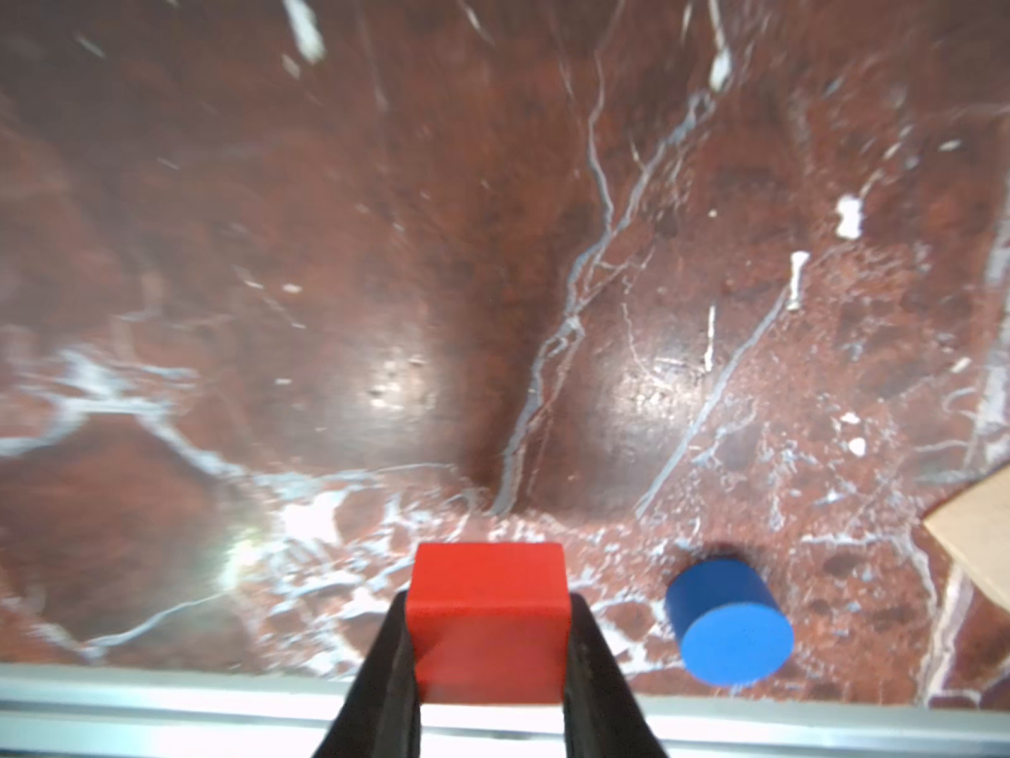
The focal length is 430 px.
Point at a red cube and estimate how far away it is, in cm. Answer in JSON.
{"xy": [486, 609], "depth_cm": 7.8}
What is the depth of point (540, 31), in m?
0.082
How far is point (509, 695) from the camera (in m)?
0.087
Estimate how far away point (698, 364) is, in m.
0.105
